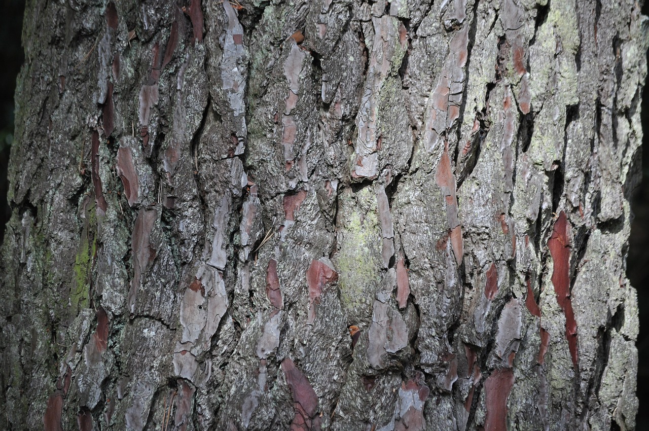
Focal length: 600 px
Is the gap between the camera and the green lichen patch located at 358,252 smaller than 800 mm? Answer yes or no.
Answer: yes
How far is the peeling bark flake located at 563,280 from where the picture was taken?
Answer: 51.9 cm
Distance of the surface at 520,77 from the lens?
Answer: 50.4 cm
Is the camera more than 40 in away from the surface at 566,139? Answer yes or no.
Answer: no
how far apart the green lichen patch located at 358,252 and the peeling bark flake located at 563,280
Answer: 18.3 cm
